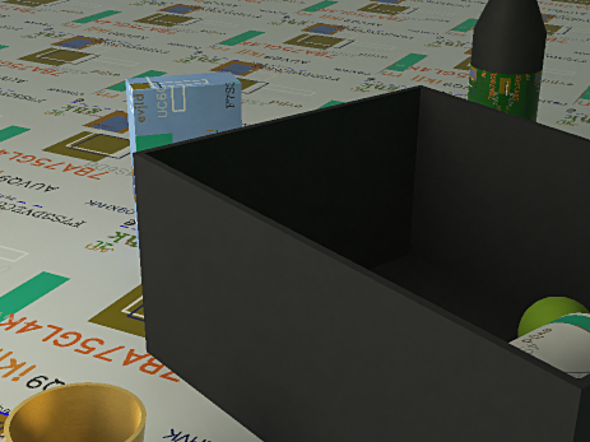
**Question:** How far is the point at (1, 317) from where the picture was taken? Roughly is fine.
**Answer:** Around 85 centimeters.

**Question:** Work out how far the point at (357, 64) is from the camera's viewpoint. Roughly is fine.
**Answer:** Estimated at 162 centimeters.

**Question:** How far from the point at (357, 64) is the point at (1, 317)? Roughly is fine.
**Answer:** Estimated: 91 centimeters.

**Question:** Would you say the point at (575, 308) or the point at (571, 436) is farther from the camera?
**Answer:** I'd go with the point at (575, 308).

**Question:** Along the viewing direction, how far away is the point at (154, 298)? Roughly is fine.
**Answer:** Close to 77 centimeters.

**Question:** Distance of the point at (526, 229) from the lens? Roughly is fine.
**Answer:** I'd estimate 84 centimeters.

